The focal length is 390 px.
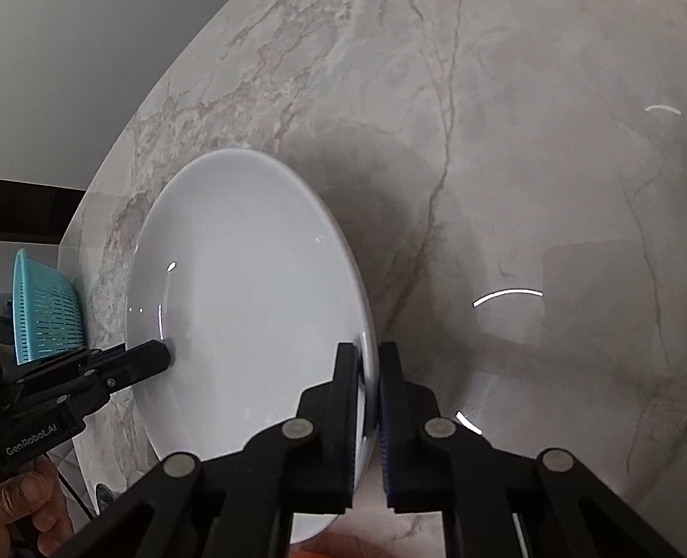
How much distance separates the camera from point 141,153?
0.310m

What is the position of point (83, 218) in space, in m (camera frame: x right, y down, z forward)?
(-0.354, -0.076, 0.429)

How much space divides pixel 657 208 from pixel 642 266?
0.81 inches

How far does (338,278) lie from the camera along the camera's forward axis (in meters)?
0.131

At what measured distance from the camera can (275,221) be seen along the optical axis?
0.150 m

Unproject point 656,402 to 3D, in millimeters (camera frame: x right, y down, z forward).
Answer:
(106, 45, 94)

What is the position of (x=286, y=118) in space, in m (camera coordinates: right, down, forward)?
(-0.032, -0.087, 0.195)

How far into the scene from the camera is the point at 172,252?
0.195m

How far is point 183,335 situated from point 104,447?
0.370 metres

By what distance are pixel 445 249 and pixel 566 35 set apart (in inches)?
3.97

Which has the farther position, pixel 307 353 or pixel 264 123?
pixel 264 123

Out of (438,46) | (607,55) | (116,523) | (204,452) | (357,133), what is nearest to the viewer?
(116,523)

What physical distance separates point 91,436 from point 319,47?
1.905 feet

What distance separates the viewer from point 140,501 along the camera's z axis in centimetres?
5.6

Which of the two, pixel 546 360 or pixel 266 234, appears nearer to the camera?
pixel 546 360

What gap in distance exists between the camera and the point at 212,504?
2.57 inches

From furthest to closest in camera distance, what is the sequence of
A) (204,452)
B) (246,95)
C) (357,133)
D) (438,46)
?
(246,95) > (204,452) > (357,133) > (438,46)

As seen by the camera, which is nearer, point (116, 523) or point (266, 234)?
point (116, 523)

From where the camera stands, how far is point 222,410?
0.187 meters

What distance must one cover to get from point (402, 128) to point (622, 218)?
9.6 centimetres

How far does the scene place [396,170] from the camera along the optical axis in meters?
0.155

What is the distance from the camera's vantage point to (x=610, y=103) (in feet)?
0.332

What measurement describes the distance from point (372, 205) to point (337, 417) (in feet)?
0.330
